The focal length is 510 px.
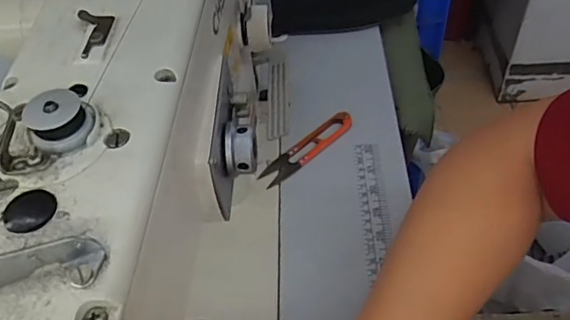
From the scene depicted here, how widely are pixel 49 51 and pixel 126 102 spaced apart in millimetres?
66

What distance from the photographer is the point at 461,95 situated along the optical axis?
160.6 centimetres

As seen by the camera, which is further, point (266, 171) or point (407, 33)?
point (407, 33)

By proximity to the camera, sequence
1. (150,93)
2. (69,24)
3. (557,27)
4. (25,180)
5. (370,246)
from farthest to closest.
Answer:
(557,27)
(370,246)
(69,24)
(150,93)
(25,180)

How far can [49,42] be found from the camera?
28.9cm

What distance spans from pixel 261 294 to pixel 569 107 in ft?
0.898

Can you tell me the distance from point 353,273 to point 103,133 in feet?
0.865

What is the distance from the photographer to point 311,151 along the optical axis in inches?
20.35

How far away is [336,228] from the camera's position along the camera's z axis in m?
0.464

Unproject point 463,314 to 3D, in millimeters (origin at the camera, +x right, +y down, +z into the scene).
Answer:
(110, 95, 310)

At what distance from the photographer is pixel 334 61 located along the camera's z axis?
24.53 inches

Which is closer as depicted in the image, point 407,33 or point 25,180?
point 25,180

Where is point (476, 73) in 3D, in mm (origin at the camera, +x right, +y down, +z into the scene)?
(623, -280, 1628)

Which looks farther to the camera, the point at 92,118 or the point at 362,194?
the point at 362,194

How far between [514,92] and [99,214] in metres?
1.590

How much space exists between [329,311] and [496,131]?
197mm

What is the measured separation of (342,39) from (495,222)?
379mm

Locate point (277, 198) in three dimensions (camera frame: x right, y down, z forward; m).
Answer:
(-0.007, 0.036, 0.490)

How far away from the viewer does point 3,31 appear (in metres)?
0.428

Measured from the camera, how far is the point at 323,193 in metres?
0.489

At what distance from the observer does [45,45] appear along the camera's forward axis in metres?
0.287

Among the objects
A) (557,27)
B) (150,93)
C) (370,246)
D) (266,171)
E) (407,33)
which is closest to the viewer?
(150,93)

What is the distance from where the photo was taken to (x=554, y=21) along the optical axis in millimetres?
1273
